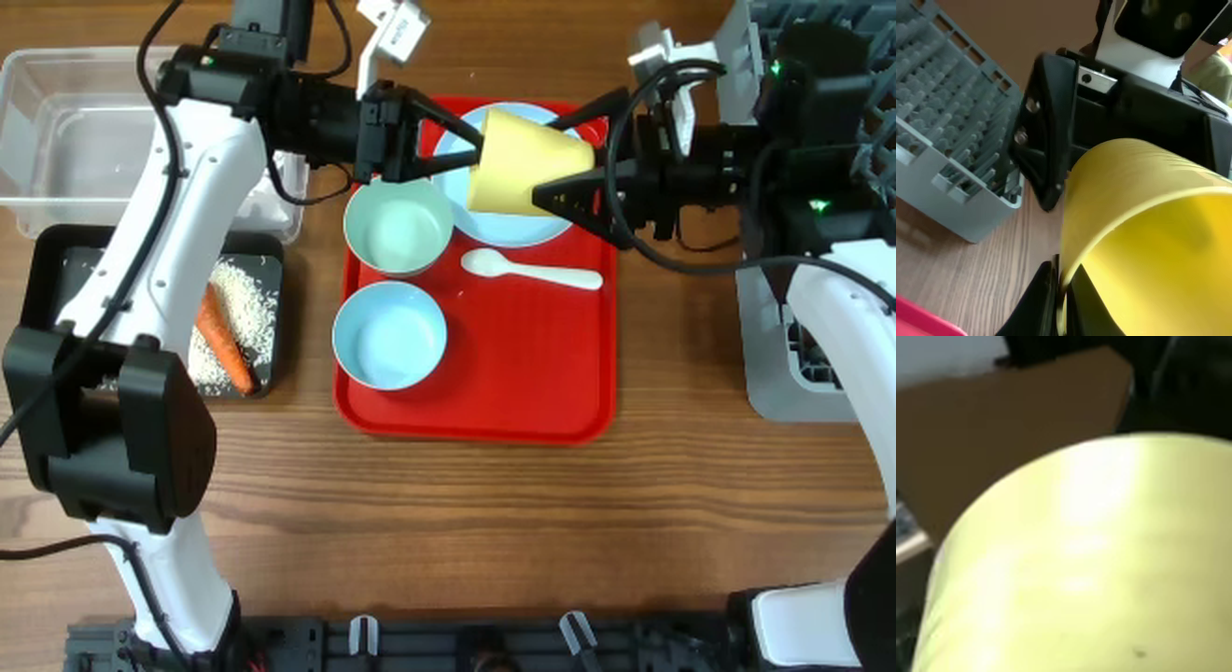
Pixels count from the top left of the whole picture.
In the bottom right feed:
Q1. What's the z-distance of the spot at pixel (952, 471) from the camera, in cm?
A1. Roughly 96.1 centimeters from the viewpoint.

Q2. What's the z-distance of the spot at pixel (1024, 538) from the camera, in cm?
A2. Roughly 9.7 centimeters from the viewpoint.

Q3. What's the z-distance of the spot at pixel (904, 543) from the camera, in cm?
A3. Roughly 189.4 centimeters from the viewpoint.

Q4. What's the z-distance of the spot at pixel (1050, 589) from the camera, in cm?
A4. Roughly 8.9 centimeters from the viewpoint.

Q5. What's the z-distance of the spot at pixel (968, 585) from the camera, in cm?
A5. Roughly 9.9 centimeters from the viewpoint.

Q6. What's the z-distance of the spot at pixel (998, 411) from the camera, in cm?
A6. Roughly 92.5 centimeters from the viewpoint.

